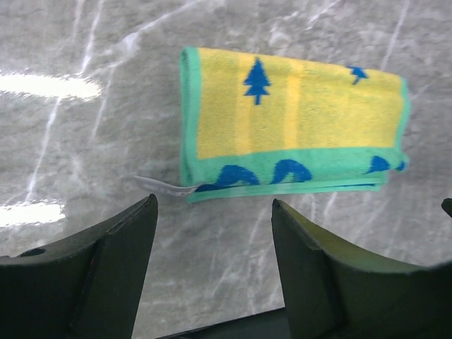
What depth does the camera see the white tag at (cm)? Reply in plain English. 23.8 cm.
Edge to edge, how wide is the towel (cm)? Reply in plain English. 13.2 cm or so.
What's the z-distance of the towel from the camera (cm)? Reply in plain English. About 25.7 cm from the camera.
